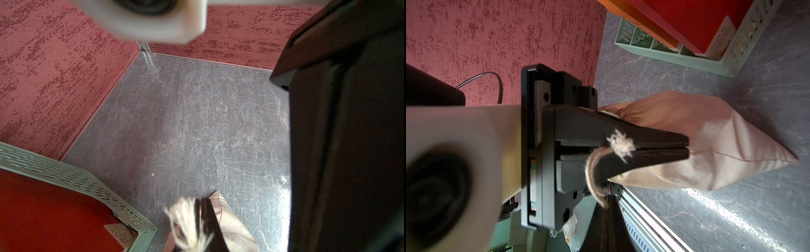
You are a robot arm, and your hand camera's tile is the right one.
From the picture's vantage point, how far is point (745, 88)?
0.895ft

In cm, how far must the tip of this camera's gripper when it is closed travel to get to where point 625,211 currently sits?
48.4

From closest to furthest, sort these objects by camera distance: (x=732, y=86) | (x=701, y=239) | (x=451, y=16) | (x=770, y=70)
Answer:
(x=770, y=70)
(x=732, y=86)
(x=701, y=239)
(x=451, y=16)

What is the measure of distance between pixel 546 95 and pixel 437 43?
0.648 metres

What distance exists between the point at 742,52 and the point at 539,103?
0.356 metres

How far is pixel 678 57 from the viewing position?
30.7 centimetres

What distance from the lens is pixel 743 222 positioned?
0.266 metres

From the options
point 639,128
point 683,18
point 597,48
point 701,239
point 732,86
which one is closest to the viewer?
point 639,128

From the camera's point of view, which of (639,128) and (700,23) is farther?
(700,23)

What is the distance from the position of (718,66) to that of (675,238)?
0.387m

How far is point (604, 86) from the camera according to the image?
0.651 m

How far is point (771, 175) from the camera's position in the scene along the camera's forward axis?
0.794 ft

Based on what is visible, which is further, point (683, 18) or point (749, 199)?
point (749, 199)

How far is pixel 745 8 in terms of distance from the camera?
0.772ft

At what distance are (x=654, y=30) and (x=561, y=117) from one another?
0.239m

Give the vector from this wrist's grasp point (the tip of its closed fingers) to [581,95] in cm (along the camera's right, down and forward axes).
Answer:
(-2.2, -7.3, 3.1)

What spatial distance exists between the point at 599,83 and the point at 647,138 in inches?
25.08

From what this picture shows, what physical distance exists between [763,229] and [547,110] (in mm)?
393

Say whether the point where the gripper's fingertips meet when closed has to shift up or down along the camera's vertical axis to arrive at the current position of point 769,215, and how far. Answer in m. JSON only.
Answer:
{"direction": "down", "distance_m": 0.096}

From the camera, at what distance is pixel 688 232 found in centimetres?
34.0

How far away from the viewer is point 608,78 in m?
0.631

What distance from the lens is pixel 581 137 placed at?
0.267ft

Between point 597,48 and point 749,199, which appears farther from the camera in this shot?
point 597,48

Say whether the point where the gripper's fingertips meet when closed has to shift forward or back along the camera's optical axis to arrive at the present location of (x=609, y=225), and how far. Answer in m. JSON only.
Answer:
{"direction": "back", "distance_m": 0.026}

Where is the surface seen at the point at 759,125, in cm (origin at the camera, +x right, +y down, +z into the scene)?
(27.9, 0.4, 25.6)

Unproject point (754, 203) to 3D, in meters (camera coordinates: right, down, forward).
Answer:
(0.270, 0.135, 0.257)

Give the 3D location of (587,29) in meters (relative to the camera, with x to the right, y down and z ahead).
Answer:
(-0.089, -0.434, 0.699)
